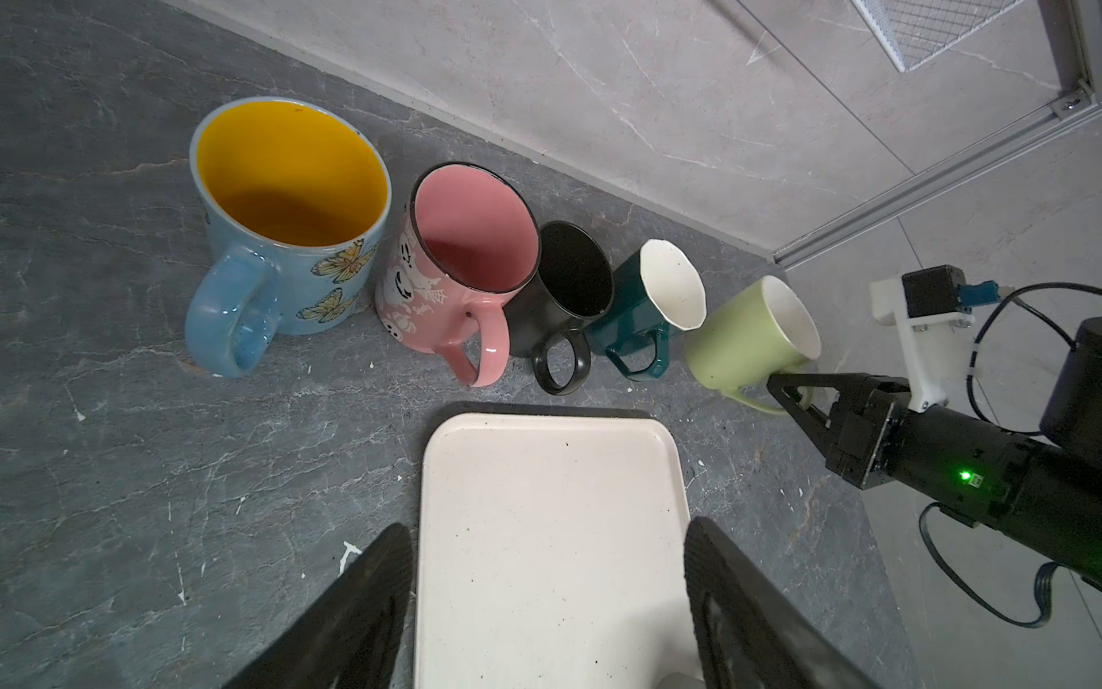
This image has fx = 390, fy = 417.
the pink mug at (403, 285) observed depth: 9.7 inches
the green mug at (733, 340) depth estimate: 14.7 inches
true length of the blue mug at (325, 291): 5.1 inches
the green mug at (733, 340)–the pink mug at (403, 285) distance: 11.9 inches
